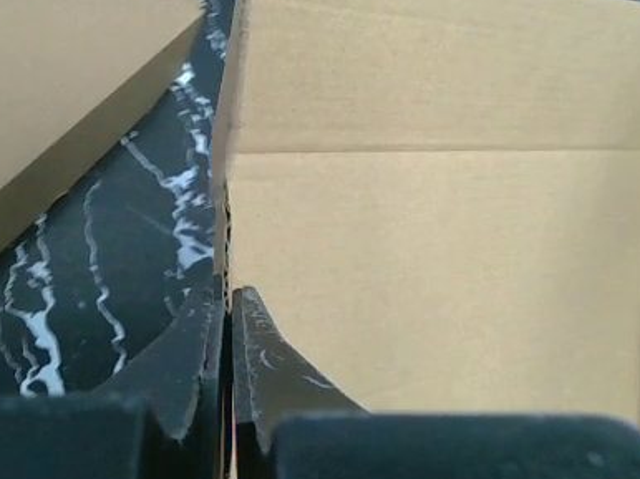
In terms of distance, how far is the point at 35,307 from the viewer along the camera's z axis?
322mm

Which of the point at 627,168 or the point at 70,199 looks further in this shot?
the point at 70,199

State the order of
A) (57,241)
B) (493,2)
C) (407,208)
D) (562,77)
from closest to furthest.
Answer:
(493,2)
(407,208)
(562,77)
(57,241)

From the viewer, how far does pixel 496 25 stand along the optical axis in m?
0.22

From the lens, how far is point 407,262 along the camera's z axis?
0.780 ft

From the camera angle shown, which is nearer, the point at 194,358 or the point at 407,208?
the point at 194,358

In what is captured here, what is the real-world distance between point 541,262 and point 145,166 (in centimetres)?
23.7

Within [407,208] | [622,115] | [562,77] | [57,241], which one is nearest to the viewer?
[407,208]

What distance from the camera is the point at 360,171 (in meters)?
0.22

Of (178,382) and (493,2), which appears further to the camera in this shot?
(493,2)

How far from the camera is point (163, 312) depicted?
0.36m

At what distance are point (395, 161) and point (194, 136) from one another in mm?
224

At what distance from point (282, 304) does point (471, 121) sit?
0.10 m

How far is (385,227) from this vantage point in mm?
231

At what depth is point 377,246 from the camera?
229mm

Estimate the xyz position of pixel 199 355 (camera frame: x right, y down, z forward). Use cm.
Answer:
(-1.7, 1.7, 9.3)

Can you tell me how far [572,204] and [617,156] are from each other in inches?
1.45

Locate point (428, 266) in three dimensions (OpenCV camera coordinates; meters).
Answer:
(0.039, 0.010, 0.244)

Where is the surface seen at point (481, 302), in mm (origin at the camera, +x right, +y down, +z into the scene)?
(61, 24, 259)

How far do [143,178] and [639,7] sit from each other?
10.62 inches

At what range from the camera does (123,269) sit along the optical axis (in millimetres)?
356

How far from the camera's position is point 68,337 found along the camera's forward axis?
0.32 meters

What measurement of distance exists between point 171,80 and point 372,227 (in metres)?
0.25
